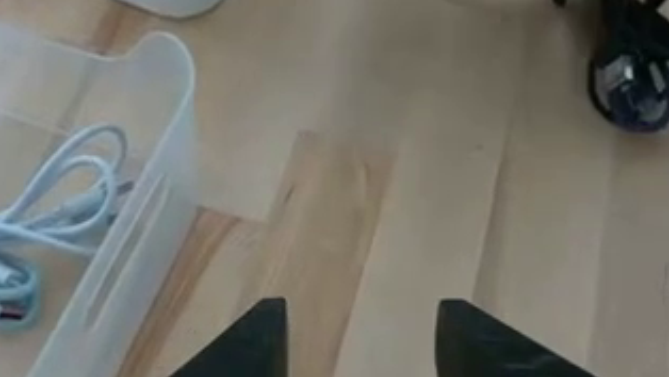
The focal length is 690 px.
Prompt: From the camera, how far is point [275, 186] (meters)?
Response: It's about 0.294 meters away.

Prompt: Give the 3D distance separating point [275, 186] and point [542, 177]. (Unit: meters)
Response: My estimate is 0.116 meters.

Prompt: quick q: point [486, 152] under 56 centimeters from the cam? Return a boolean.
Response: True

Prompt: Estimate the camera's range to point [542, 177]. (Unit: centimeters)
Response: About 30.6 centimeters.

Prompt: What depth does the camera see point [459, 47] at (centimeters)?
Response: Roughly 33.6 centimeters.

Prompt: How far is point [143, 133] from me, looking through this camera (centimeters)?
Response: Depth: 30.3 centimeters.

